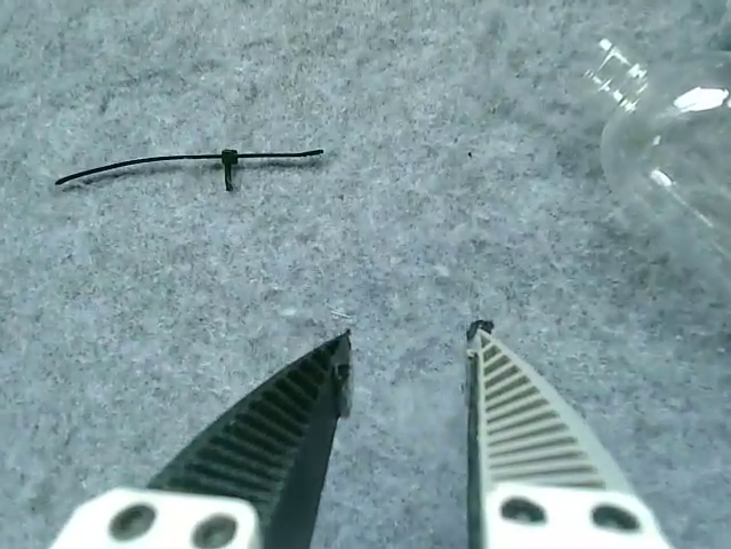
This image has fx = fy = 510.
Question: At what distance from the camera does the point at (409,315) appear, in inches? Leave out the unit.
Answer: 6.5

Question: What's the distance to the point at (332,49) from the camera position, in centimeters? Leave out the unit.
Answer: 17.4

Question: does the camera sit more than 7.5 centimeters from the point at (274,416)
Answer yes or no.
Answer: Yes

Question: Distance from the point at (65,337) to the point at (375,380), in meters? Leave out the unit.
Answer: 0.124

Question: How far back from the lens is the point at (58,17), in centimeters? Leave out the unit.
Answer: 20.7

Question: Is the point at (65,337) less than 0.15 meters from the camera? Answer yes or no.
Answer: No

